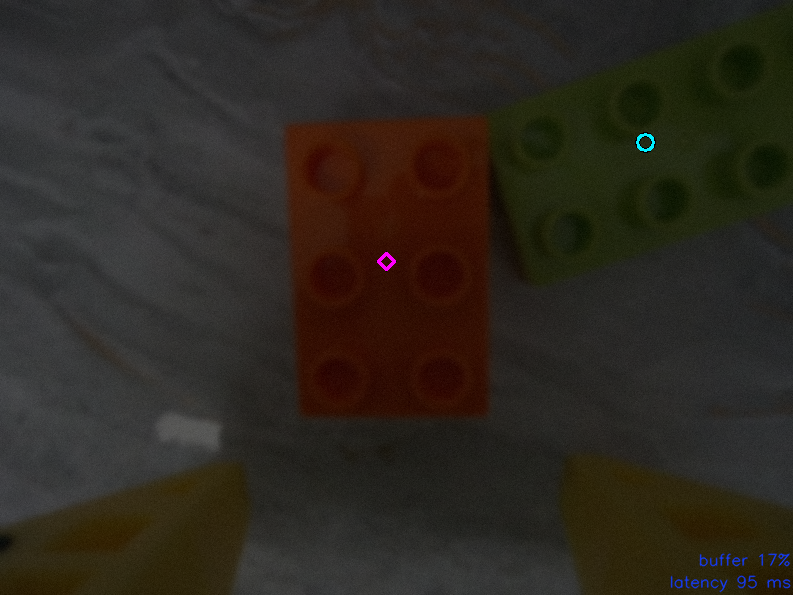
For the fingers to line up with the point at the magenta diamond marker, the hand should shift 0.3 centimeters left.
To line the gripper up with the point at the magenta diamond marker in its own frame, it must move 4.5 centimeters up.
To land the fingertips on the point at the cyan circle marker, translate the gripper 4.0 centimeters right, 6.1 centimeters up and 1.4 centimeters forward.
